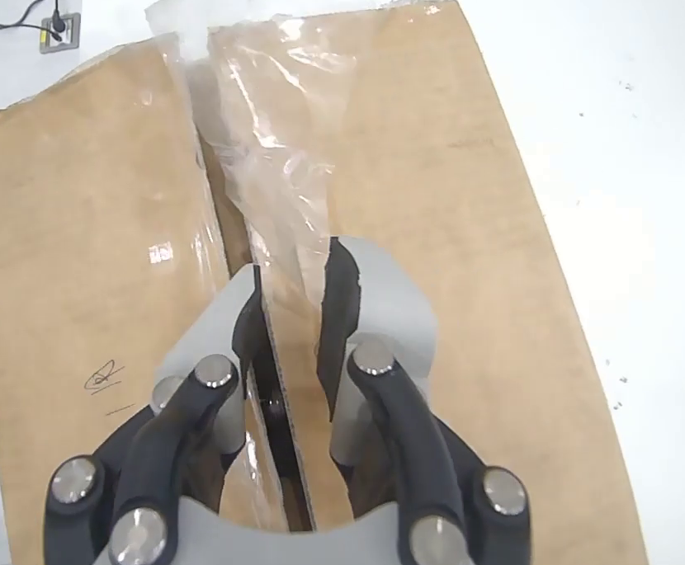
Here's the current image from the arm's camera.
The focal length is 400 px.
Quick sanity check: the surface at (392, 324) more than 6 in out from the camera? No
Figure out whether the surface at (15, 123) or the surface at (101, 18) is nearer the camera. The surface at (15, 123) is the nearer one.
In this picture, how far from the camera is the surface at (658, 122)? Estimated at 14.3 in.
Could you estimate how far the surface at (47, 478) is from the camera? Estimated at 5.5 in.
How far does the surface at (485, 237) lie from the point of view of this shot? It's about 6.4 in away.
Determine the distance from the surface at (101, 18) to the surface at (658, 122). Roughly 20.9 in.
